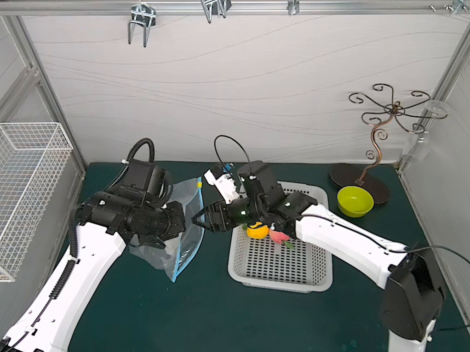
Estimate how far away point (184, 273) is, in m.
0.77
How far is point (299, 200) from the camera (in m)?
0.64
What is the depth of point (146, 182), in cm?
56.3
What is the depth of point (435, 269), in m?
0.51
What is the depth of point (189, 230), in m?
0.85
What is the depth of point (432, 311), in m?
0.51
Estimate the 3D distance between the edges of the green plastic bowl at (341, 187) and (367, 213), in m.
0.12
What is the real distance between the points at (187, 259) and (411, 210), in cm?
78.1
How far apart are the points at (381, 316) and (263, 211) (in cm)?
26.4
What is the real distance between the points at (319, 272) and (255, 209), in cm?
33.1
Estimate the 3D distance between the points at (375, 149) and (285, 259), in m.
0.44
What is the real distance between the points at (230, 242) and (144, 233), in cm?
38.5
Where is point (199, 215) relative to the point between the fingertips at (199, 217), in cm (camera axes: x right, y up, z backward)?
0.4, 0.7, 4.7
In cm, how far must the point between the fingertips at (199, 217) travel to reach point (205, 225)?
5.8
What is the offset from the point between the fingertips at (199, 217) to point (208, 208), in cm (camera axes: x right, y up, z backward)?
2.6, 2.4, 8.1
